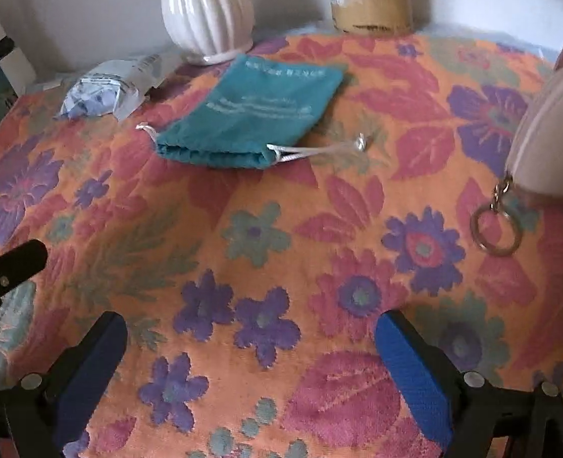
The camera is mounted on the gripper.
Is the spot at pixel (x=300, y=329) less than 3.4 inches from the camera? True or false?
False
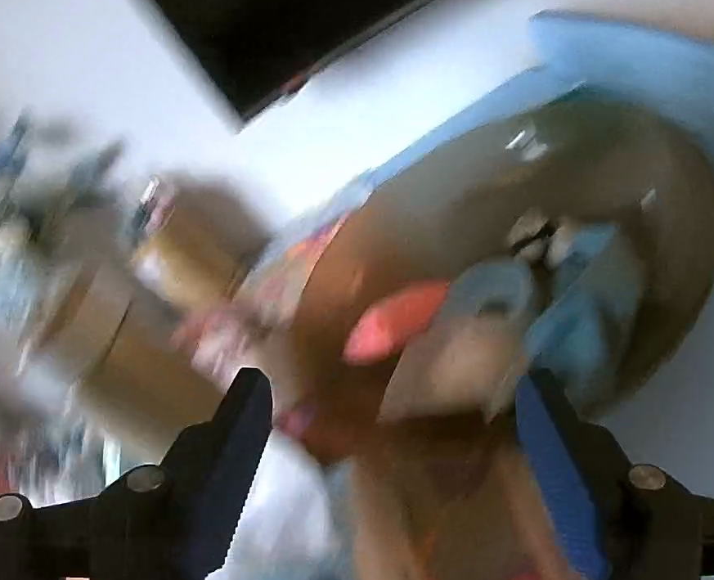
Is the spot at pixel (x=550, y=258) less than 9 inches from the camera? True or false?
False
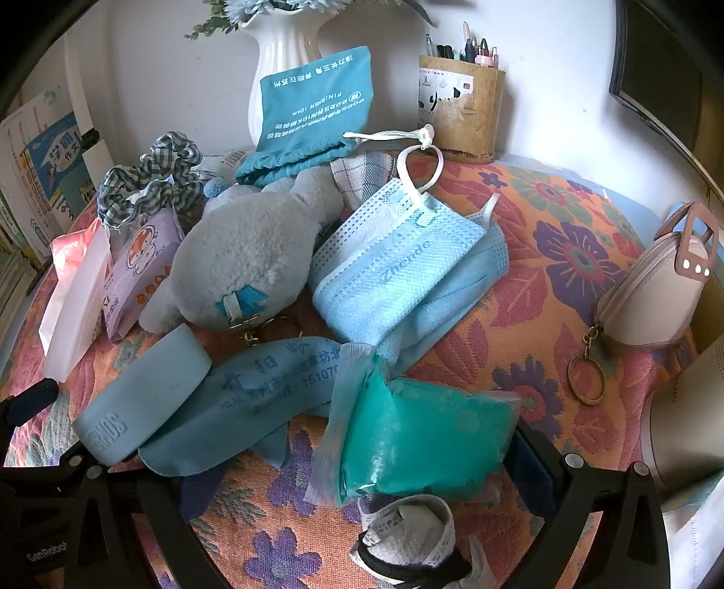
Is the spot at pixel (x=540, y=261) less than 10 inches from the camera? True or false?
True
